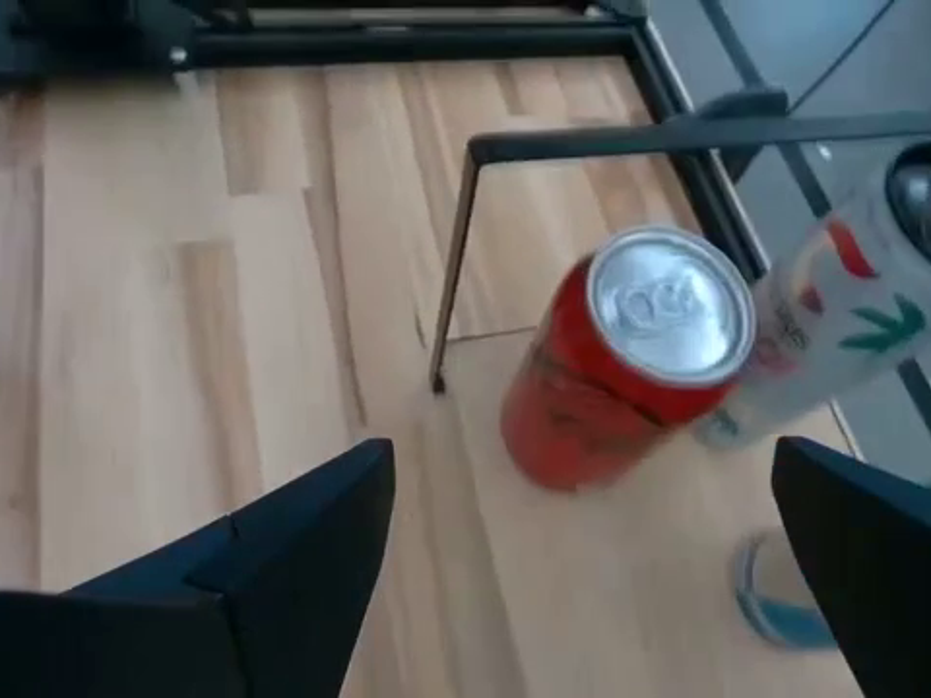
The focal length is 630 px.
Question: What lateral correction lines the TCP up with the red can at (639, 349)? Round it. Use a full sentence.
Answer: Measured left/right from the fingertips, the red can at (639, 349) sits 2 cm right.

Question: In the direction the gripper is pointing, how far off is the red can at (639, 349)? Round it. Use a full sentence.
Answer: The forward offset of the red can at (639, 349) from the gripper's fingertips along the gripper's axis is 8 cm.

